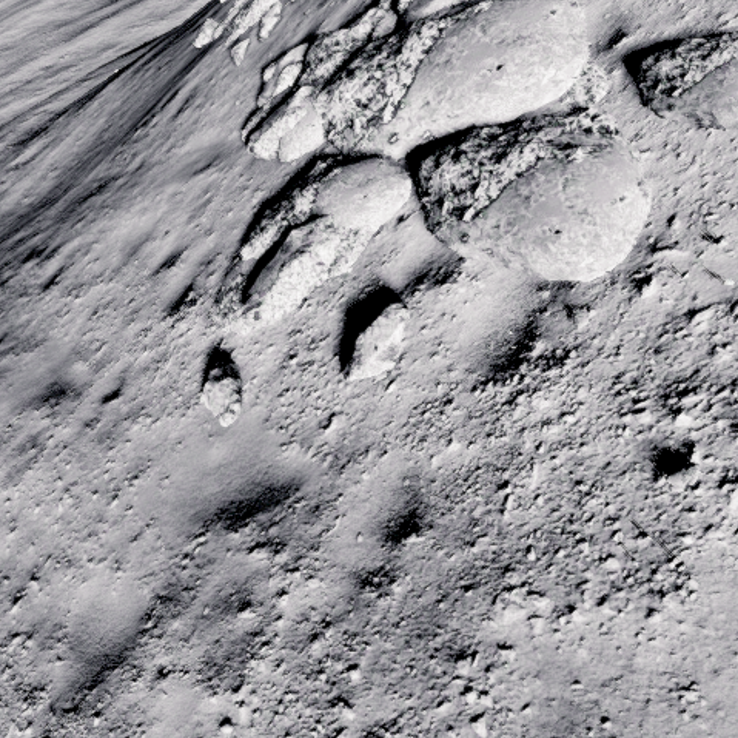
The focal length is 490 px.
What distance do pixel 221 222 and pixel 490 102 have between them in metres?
3.58

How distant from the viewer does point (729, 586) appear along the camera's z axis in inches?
96.6

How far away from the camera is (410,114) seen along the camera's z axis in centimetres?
490

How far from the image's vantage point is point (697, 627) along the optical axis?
2.41m

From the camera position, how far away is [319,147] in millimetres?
5957

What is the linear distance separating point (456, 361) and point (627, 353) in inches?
42.7

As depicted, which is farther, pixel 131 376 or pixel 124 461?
pixel 131 376

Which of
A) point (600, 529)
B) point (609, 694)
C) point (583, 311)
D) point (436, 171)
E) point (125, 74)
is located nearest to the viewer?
point (609, 694)

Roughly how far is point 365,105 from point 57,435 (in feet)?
17.0

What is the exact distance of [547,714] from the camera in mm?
2430

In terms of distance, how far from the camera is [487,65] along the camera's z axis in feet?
14.6

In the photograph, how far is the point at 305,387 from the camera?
170 inches

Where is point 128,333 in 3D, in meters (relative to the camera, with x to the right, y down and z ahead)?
(-3.14, -0.45, 6.20)

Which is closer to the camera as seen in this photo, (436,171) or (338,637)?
(338,637)

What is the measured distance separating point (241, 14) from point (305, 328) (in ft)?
28.3

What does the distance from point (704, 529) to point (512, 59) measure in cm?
380

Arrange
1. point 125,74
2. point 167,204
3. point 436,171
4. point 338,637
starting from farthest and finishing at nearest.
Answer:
1. point 125,74
2. point 167,204
3. point 436,171
4. point 338,637

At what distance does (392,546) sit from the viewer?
323 centimetres

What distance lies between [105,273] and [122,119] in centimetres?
846

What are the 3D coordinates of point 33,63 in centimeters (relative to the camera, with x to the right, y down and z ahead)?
(-5240, -4733, 7481)

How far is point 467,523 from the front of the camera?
312 centimetres

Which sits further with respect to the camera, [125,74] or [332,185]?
[125,74]

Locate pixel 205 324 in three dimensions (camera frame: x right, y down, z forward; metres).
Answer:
(-1.86, -0.50, 5.46)
